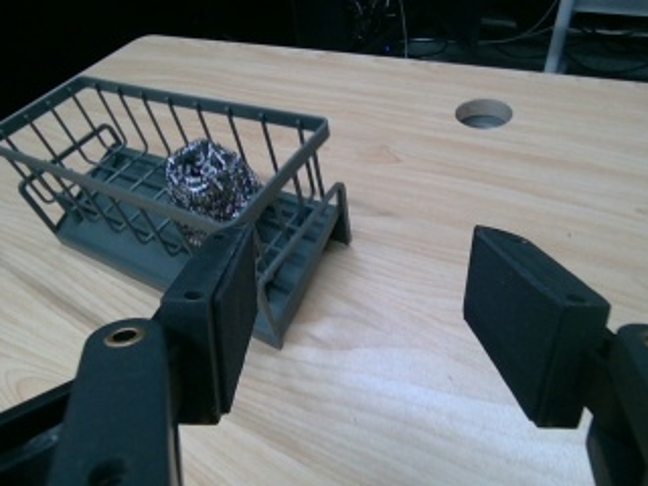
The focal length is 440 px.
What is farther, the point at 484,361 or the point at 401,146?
the point at 401,146

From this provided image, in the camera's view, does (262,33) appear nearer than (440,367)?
No

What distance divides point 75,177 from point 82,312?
0.370ft

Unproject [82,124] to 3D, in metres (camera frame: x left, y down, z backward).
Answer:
(0.283, -0.139, -0.512)

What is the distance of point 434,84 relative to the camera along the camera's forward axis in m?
0.451

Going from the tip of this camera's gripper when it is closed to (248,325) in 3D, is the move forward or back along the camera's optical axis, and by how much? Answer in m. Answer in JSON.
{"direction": "back", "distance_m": 0.020}

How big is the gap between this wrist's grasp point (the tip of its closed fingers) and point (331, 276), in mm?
188

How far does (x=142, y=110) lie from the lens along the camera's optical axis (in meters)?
0.514

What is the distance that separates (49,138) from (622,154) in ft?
1.870

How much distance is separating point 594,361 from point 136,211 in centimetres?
32.8

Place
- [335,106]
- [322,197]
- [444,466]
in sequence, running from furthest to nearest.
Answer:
[335,106], [322,197], [444,466]

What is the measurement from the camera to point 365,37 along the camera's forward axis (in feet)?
5.684

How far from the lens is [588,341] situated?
0.071 m

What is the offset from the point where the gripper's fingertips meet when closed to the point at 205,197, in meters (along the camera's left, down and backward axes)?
(0.073, -0.031, -0.124)

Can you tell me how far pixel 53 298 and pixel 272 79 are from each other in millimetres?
330

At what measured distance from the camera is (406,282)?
28.6cm

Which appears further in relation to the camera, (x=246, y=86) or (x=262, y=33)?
(x=262, y=33)

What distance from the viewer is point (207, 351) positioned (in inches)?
2.85

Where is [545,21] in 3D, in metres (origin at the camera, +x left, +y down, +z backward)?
(-0.878, -0.878, -1.726)

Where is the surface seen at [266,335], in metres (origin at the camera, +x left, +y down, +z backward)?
(0.035, 0.055, -0.265)

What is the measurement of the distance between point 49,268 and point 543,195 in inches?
15.22

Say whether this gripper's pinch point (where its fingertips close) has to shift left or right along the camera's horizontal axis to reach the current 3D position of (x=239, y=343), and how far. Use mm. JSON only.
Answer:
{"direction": "left", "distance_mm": 26}

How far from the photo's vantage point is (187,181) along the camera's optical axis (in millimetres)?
237

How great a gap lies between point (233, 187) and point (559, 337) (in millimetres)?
196

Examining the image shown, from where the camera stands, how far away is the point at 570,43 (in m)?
1.709

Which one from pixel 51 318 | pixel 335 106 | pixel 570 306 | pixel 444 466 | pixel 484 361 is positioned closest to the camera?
pixel 570 306

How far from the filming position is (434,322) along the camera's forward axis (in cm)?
26.2
